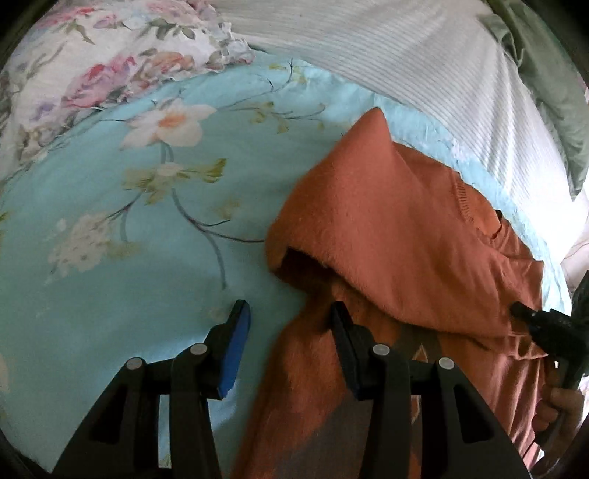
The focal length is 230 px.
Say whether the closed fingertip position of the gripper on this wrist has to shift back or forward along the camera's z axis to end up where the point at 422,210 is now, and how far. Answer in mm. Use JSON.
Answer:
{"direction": "forward", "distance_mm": 43}

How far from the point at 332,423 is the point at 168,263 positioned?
0.119 m

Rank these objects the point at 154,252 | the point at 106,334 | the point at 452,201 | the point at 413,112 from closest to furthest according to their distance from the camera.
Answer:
the point at 106,334 < the point at 154,252 < the point at 452,201 < the point at 413,112

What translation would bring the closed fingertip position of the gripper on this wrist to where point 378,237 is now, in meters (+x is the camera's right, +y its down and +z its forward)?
(0.057, -0.041, 0.007)

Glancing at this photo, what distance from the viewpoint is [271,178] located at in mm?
160

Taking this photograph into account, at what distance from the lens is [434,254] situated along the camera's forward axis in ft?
0.510

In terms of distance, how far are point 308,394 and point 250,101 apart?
0.261 meters

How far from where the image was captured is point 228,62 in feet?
0.827

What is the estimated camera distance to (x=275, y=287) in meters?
0.120

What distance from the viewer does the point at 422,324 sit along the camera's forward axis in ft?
0.413

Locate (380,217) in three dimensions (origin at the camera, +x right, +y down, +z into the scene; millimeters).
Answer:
(61, -20, 145)

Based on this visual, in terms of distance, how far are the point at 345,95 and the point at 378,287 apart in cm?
27.8

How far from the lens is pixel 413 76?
0.935 ft

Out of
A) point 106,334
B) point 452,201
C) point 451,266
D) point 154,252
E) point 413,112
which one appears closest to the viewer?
point 106,334

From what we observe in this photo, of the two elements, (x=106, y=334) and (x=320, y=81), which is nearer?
(x=106, y=334)

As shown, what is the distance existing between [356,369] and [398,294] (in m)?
0.077

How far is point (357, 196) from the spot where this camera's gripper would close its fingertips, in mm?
79

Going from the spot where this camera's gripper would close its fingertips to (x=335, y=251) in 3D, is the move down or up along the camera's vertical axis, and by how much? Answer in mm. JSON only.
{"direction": "up", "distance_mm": 33}

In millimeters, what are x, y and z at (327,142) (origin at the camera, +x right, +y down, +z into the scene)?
(36, -102, 202)

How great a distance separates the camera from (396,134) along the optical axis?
23.9 cm

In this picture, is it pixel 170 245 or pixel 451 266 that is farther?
pixel 451 266

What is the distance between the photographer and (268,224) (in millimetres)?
139

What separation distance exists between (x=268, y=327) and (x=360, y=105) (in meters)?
0.300

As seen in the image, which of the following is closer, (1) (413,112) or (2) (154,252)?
(2) (154,252)

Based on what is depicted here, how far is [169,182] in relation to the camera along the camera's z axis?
13.4 cm

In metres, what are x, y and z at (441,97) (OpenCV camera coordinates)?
(0.288, -0.284, 0.286)

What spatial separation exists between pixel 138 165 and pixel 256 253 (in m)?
0.114
